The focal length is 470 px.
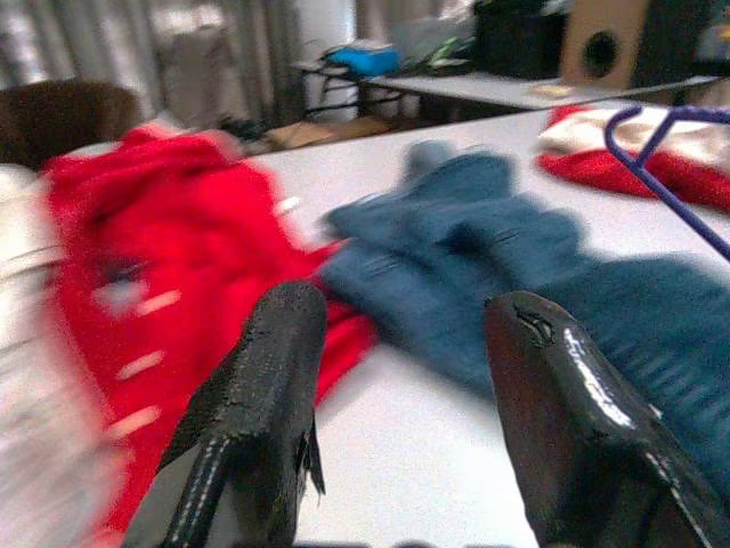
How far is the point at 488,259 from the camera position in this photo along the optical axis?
12.59 inches

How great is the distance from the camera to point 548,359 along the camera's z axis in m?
0.07

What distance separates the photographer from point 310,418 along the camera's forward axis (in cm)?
8.6

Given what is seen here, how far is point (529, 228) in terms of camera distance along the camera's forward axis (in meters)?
0.33

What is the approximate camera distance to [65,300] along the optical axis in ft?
0.89

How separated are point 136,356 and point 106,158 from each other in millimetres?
235

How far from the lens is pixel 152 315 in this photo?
280 millimetres

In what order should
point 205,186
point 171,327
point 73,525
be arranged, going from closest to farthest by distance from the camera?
point 73,525, point 171,327, point 205,186

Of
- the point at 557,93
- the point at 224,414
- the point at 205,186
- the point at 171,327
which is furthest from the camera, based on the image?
the point at 557,93

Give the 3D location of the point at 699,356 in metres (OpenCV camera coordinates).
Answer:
(0.148, 0.034, 0.204)

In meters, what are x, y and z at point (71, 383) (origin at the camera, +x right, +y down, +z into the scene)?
(-0.154, 0.054, 0.240)

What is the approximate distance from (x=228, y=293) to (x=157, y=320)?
5.9 cm

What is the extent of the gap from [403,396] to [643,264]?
0.15m

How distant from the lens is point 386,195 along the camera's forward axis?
51.2cm

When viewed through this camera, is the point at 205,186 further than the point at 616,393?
Yes

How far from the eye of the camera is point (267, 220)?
417 mm

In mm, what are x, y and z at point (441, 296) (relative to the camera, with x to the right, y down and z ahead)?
(54, 12, 334)

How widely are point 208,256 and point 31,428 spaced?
0.17m

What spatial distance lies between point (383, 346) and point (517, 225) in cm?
12.9

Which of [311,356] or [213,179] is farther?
[213,179]

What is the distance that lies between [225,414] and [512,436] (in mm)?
54

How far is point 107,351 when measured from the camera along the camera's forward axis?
0.26 m

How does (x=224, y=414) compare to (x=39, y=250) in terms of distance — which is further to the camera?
(x=39, y=250)
